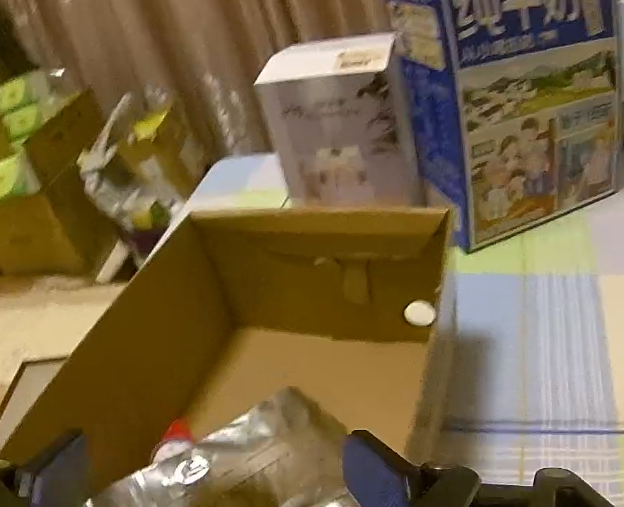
### Depth estimate for the foil pouch at <219, 496>, please. In centimetres, please.
I'd say 29 cm.

### From the camera's point of view, how much farther is point <378, 188> than point <252, 343>? In centimetres, please.
That's about 8 cm.

### Camera distance of point <622, 14>? In centimetres, please.
The camera is 52 cm from point <622, 14>.

